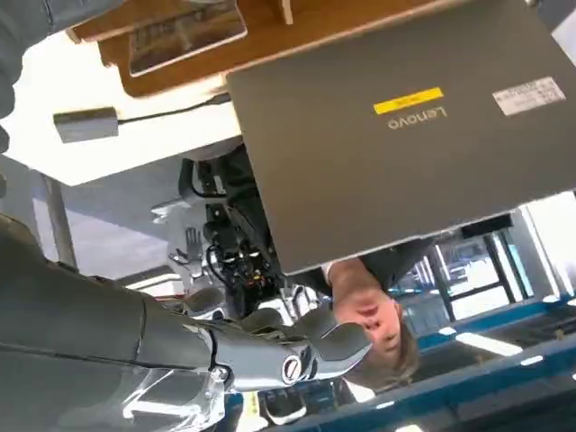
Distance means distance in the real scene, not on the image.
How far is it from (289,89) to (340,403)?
4.378 metres

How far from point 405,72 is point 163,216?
3.681m

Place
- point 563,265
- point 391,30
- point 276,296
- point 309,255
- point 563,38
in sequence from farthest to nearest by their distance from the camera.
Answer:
point 563,265, point 276,296, point 563,38, point 391,30, point 309,255

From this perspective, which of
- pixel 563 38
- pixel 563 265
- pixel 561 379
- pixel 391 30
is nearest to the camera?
pixel 391 30

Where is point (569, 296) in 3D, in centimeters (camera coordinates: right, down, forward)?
(372.0, 107.1, 528.3)

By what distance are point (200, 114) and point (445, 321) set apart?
5.684 meters

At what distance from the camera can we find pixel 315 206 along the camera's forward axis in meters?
0.375

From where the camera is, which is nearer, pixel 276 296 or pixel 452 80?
pixel 452 80

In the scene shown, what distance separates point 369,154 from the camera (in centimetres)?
39.1

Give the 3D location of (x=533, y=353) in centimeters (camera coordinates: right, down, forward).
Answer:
(238.0, 133.8, 385.7)

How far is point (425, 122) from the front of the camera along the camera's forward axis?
0.399m

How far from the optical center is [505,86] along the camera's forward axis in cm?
40.9

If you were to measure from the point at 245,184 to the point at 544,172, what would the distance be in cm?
72.2

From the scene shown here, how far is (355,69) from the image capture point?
1.412 feet

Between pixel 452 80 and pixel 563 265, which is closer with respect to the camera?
pixel 452 80

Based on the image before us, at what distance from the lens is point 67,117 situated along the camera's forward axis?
1.402 feet

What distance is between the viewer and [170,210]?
12.263ft

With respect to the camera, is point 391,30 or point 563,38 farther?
point 563,38

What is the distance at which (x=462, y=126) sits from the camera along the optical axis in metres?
0.394

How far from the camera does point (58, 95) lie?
39.2 cm

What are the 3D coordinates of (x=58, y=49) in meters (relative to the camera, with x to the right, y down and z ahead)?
(-0.199, -0.145, 0.327)

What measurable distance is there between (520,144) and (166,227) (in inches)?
159.13

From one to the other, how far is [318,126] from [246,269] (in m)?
1.773
